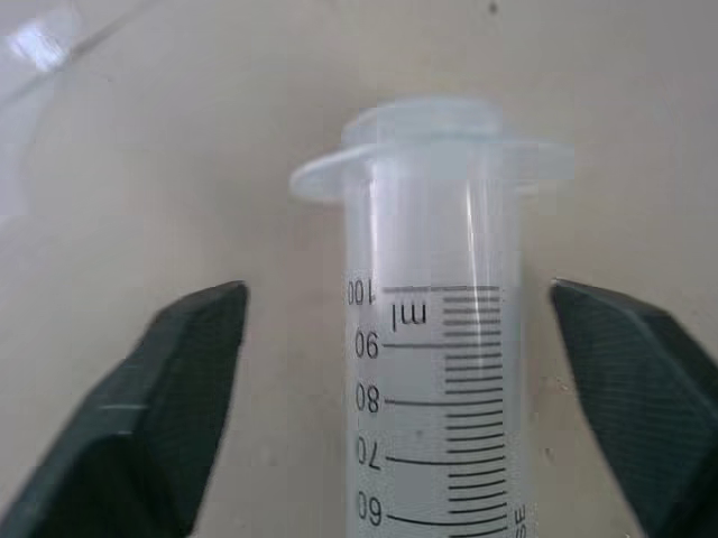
Given the point at x=330, y=39 and the point at x=496, y=472, the farther one from the lens is the point at x=330, y=39.
The camera is separated from the syringe at x=443, y=371 by eight centimetres.
From the syringe at x=443, y=371 to the point at x=496, y=472 it is two centimetres.
The point at x=467, y=269 appears at a camera distance of nine centimetres.
